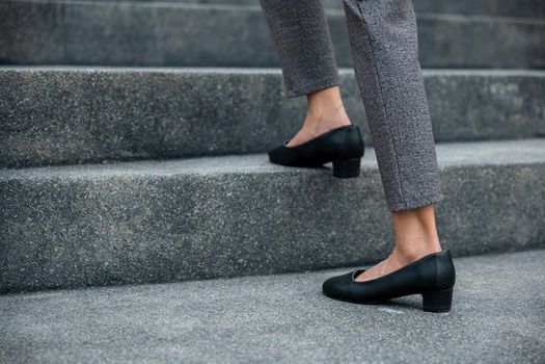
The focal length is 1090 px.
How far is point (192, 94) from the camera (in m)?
2.326
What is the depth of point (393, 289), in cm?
195.9
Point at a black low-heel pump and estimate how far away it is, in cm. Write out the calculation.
Pixel: (401, 284)
Edges: (323, 290), (455, 279)
Span in the image = √((455 − 323)² + (290 − 279)²) = 132 px
Physical span ≈ 23.5 cm
Depth = focal length × physical span / span in the image = 1090 × 23.5 / 132 = 194.1 cm
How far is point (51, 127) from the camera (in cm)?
217.7
